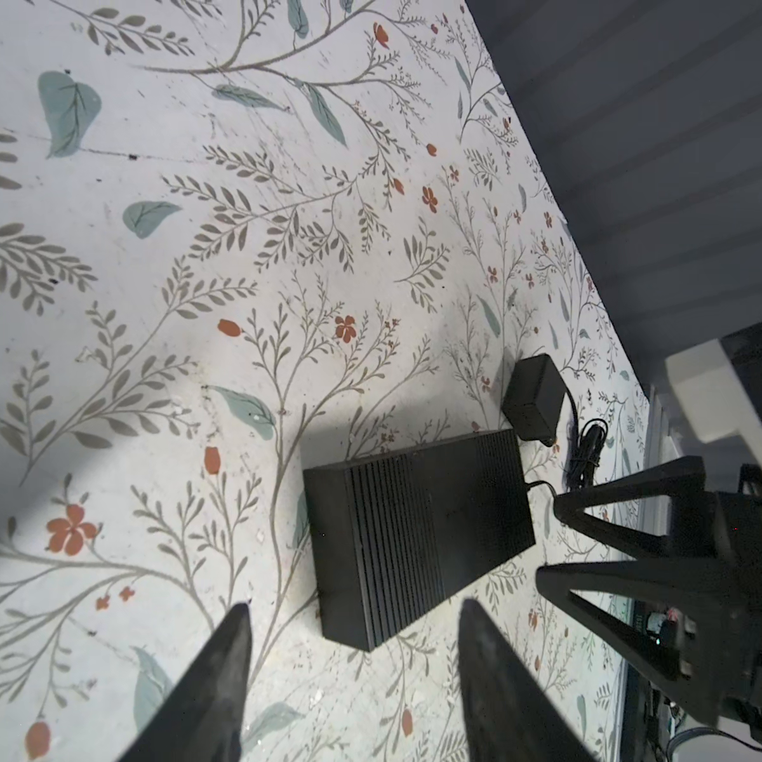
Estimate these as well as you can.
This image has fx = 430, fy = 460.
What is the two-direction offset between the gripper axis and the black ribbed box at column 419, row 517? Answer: Right: 3.1cm, then down: 4.9cm.
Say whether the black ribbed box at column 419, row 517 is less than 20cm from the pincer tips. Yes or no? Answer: Yes.
